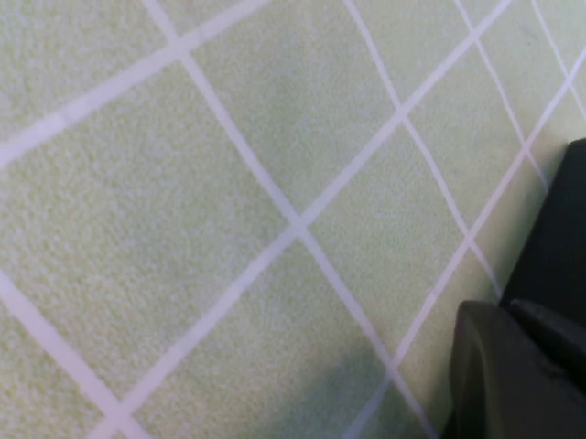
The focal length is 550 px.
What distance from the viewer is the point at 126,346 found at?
86 mm

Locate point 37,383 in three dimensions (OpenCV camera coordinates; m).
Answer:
(-0.035, 0.021, 0.077)

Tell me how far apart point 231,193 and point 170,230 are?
1.4 cm

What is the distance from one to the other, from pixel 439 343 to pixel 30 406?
0.307 feet

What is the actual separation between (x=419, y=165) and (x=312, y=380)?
0.06m

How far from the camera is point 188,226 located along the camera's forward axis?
95mm

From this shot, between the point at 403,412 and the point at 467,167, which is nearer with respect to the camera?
the point at 403,412

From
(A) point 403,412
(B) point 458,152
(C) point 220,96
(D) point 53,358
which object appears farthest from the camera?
(B) point 458,152

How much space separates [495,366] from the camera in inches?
3.42

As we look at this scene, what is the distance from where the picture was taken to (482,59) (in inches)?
6.59

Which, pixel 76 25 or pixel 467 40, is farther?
pixel 467 40

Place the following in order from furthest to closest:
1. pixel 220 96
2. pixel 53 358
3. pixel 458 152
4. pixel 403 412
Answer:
pixel 458 152 → pixel 403 412 → pixel 220 96 → pixel 53 358

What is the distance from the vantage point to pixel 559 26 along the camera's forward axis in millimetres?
208

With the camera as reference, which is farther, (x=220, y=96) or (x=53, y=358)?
(x=220, y=96)

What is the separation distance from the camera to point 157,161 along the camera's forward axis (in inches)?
3.67

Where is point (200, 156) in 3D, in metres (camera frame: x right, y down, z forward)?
(-0.016, -0.013, 0.099)

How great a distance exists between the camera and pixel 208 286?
0.10m

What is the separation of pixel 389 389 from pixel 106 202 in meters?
0.07

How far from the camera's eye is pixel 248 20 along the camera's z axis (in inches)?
4.32

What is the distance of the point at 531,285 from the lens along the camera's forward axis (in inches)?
6.18

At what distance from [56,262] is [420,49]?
109 millimetres

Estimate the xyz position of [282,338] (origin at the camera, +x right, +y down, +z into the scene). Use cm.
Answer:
(-0.1, 2.0, 10.5)

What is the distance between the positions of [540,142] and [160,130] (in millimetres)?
139
